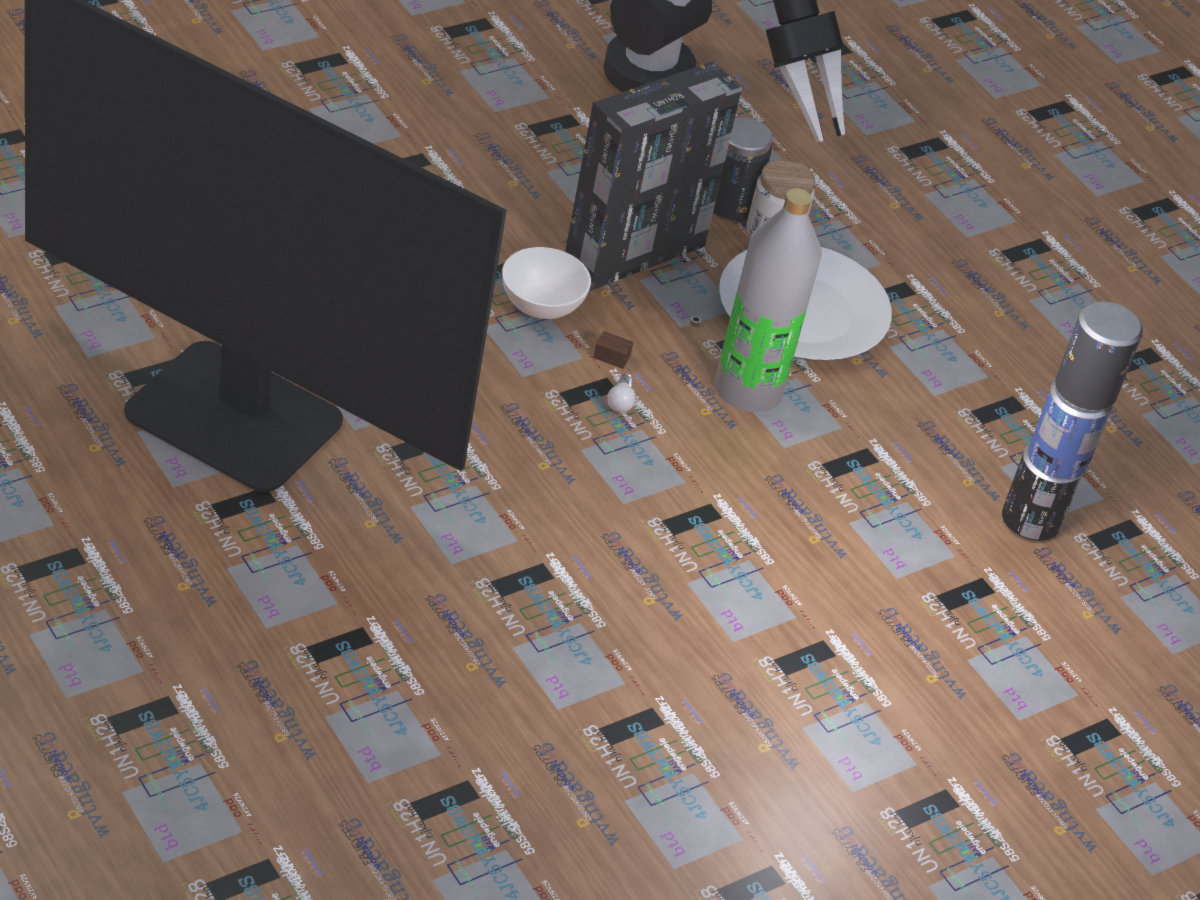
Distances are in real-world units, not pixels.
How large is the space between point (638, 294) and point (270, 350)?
579 mm

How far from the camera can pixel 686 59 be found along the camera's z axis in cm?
373.3

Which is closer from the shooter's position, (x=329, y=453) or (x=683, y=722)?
(x=683, y=722)

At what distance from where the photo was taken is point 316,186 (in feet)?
9.312

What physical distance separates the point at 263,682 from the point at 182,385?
1.503 feet

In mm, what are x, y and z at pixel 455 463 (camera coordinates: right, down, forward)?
(-163, 15, 2982)

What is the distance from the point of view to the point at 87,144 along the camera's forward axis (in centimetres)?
299.0

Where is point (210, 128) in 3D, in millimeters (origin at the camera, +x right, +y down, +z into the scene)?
(-423, -349, 2871)

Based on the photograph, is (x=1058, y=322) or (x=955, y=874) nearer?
(x=955, y=874)

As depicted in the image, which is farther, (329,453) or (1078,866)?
(329,453)

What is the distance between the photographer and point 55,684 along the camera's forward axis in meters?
2.820

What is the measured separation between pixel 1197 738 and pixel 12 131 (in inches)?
66.42

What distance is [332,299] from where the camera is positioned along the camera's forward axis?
2929 millimetres

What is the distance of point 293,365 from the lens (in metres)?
3.027

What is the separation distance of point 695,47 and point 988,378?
0.738 metres

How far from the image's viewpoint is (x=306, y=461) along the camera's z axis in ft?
10.195

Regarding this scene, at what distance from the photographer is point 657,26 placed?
3617 mm

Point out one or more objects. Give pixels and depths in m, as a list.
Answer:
- box [651, 172]: 3.315 m
- block [613, 349]: 3.293 m
